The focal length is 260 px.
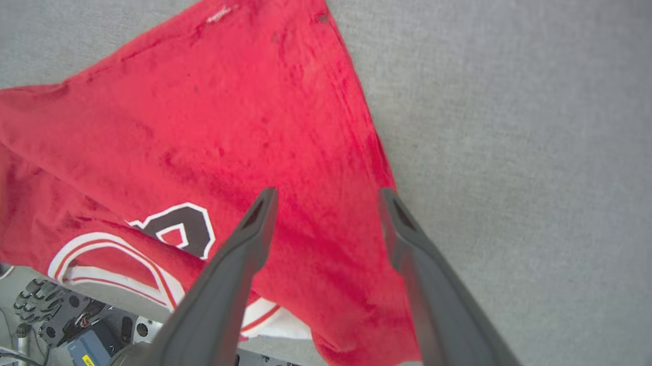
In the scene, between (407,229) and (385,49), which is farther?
(385,49)

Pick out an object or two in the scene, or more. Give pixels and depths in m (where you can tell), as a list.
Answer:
- garment [226, 126]: 0.193 m
- cable [23, 357]

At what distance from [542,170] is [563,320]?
5.10 inches

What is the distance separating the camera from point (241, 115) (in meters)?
0.192

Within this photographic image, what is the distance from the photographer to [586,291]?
0.198m

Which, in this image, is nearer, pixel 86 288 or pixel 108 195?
pixel 108 195

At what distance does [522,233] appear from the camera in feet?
0.636

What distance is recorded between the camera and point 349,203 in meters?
0.190

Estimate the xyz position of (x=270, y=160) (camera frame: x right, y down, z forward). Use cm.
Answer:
(-4.2, -1.7, 19.3)

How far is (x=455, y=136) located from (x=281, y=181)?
135mm

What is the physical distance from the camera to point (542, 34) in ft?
0.594

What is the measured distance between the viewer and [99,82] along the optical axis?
0.196 metres

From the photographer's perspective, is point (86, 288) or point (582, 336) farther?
point (86, 288)

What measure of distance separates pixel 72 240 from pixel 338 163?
0.250 m

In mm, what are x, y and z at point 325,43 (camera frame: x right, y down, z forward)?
(-1, -104, 185)

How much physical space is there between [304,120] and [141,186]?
0.130 m

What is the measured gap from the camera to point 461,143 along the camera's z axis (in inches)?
7.45

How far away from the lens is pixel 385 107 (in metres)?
0.189
